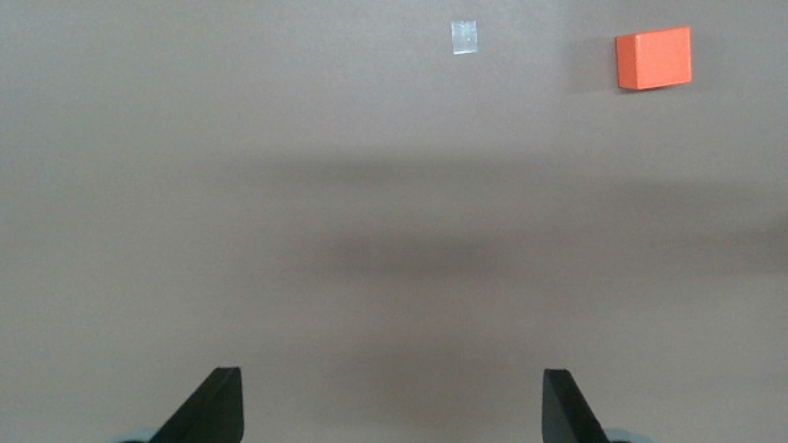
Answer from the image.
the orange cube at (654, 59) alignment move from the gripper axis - Right 21.3 centimeters, up 15.0 centimeters.
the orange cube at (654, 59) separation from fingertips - 39.9 centimeters.
